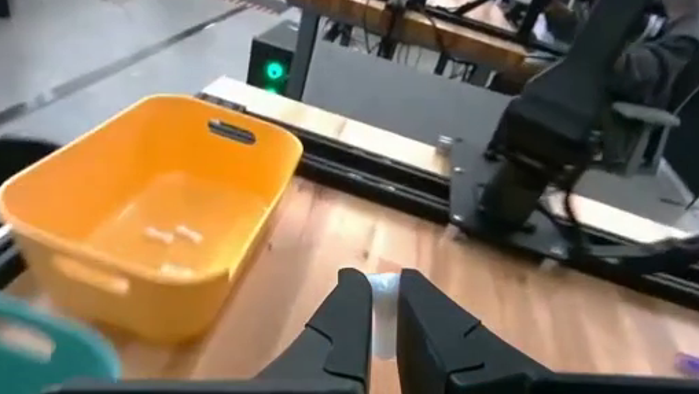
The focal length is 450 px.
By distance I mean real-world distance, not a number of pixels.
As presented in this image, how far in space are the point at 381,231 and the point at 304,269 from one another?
0.104m

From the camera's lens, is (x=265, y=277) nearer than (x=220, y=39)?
Yes

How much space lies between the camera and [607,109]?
40.8 cm

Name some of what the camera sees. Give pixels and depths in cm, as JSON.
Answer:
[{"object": "orange tray", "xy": [146, 212], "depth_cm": 37.1}]

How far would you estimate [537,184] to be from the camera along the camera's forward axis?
17.82 inches

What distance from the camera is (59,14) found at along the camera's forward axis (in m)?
2.860

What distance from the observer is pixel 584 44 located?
0.409 meters

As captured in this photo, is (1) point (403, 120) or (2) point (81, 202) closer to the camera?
(2) point (81, 202)

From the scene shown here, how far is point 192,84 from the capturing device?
8.369ft

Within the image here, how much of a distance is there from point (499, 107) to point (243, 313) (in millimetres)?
1232

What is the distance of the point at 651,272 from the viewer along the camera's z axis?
0.466 m

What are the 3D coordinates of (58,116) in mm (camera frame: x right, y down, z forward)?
(-1312, -364, 1971)

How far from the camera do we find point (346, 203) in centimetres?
47.0

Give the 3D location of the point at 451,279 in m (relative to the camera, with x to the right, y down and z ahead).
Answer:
(0.095, 0.077, 0.415)

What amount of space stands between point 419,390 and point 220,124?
369mm

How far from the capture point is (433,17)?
1.439m

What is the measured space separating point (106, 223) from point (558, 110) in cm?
40.5
